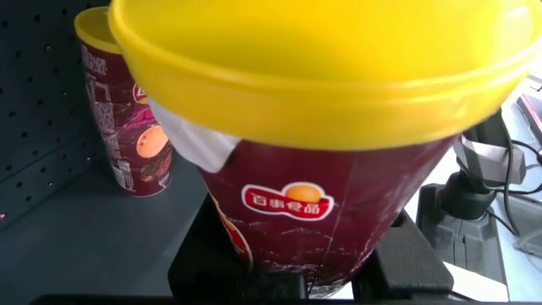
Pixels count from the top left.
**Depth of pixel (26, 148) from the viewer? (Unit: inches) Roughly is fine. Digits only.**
11

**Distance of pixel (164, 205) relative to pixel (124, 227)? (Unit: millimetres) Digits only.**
49

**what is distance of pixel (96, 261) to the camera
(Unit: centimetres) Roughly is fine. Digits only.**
27

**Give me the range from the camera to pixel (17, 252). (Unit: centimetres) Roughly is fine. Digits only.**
26

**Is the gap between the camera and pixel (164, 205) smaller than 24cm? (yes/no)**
No

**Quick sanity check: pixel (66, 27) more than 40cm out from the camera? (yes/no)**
No

